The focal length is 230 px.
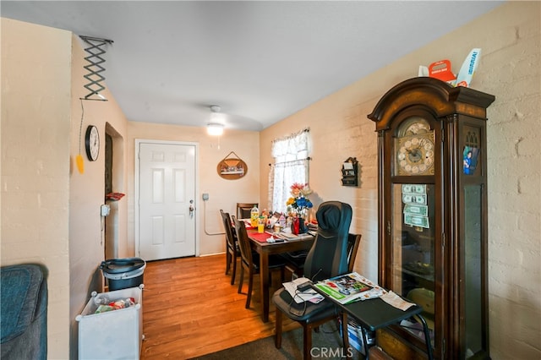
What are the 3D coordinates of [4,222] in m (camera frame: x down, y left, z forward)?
(0.26, 1.59, 1.39)

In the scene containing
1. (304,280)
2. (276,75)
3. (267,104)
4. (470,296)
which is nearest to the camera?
(470,296)

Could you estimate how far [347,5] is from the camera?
1.33 meters

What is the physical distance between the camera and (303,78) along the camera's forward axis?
230 centimetres

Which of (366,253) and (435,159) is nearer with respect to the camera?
(435,159)

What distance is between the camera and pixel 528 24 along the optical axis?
1.25 meters

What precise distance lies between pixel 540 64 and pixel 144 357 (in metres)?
3.14

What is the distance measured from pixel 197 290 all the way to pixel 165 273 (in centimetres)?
84

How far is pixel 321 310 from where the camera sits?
1.60 m

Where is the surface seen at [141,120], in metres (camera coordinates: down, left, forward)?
(-0.98, 2.12, 3.84)

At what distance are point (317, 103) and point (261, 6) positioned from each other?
177 centimetres

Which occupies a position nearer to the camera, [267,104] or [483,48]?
[483,48]

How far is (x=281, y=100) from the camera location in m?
2.96

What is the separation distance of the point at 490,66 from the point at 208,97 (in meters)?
2.52

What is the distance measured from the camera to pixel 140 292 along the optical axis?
198 cm

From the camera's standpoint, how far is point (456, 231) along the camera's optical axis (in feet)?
4.13

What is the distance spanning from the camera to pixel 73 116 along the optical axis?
1.56m

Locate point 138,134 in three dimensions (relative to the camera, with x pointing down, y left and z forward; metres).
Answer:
(-0.76, 2.21, 3.90)

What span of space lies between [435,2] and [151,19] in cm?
167

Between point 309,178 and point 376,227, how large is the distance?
1.18 m

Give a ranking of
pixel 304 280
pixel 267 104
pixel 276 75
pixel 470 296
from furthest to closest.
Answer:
pixel 267 104 > pixel 276 75 > pixel 304 280 > pixel 470 296

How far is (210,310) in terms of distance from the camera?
8.04 feet

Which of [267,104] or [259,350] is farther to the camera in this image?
[267,104]
